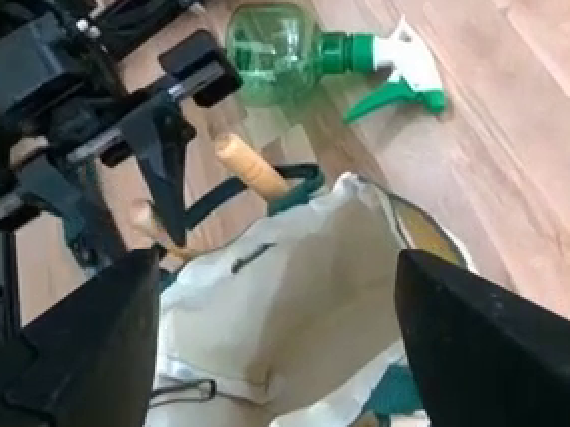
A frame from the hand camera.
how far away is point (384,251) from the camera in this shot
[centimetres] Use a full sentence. Point (384,251) is at a depth of 41.5 centimeters.
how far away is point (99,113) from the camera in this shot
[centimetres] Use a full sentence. Point (99,113) is at a depth of 36.6 centimeters.
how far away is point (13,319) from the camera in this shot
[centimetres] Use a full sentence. Point (13,319) is at a depth of 67.8 centimeters.
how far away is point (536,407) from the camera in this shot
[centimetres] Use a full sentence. Point (536,407) is at a depth of 7.2 centimeters.
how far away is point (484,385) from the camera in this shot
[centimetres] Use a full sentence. Point (484,385) is at a depth of 8.2 centimeters.
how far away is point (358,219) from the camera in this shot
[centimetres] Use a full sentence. Point (358,219) is at a depth of 37.0 centimeters.
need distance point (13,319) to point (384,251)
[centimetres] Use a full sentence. The estimated distance from point (384,251) to point (13,319) is 44.9 centimeters.
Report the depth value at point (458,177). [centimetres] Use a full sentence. Seen from the camera, point (458,177) lies at a depth of 47.3 centimeters.
